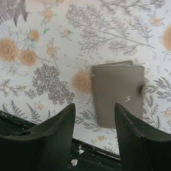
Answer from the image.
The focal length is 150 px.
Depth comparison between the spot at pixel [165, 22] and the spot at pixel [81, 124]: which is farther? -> spot at pixel [81, 124]
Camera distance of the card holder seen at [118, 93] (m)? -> 0.232
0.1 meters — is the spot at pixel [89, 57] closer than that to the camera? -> Nope
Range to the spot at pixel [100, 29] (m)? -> 0.241
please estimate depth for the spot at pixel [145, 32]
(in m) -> 0.232
